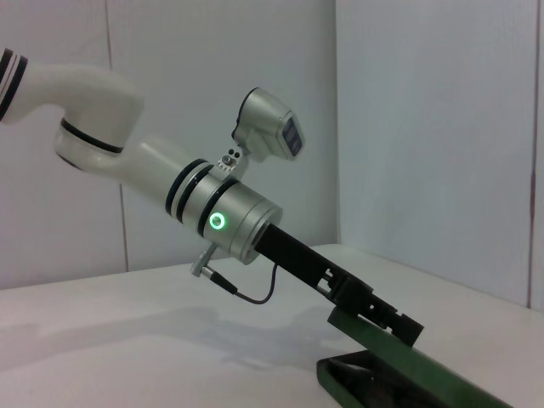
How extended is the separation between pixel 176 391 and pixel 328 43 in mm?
664

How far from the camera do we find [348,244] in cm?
93.8

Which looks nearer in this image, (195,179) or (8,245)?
(195,179)

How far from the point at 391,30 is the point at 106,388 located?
59.6 cm

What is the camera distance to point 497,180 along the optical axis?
0.60 m

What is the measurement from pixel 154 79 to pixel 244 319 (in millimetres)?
400

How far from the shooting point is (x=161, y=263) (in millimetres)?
852

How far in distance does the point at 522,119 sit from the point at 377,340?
1.040ft

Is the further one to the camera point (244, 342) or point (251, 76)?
point (251, 76)

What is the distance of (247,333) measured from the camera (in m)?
0.57

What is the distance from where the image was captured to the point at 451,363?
474 mm

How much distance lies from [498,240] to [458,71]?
0.21m

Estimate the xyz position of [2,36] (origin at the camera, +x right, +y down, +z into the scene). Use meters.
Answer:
(-0.365, -0.223, 0.687)

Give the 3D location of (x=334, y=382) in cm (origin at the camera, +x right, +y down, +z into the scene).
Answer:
(4.6, 14.4, 42.1)

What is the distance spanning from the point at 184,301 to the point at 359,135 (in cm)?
39.4

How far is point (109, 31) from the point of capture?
74.5 centimetres

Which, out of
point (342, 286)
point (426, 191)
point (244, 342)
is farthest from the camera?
point (426, 191)

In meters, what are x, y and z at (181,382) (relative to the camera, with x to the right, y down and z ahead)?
(-0.087, 0.159, 0.468)

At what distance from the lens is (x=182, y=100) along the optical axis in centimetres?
81.5

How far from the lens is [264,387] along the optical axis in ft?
1.49

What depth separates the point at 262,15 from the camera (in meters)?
0.85

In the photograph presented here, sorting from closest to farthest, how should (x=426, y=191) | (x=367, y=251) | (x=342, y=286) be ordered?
(x=342, y=286) → (x=426, y=191) → (x=367, y=251)

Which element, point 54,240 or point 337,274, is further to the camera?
point 54,240
